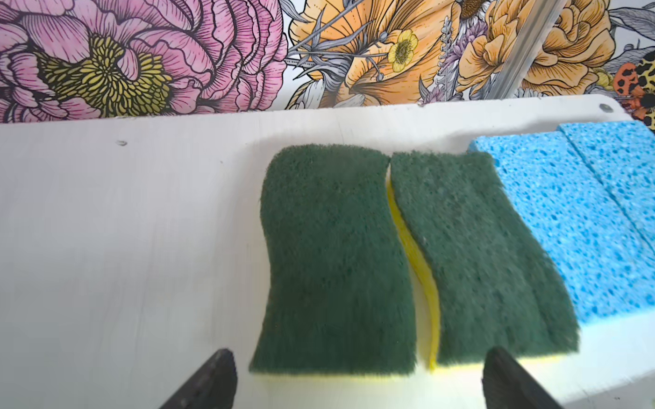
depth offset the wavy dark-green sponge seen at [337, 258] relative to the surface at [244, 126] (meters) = -0.080
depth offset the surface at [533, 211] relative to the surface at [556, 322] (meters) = 0.041
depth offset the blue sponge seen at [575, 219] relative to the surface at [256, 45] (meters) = -0.191
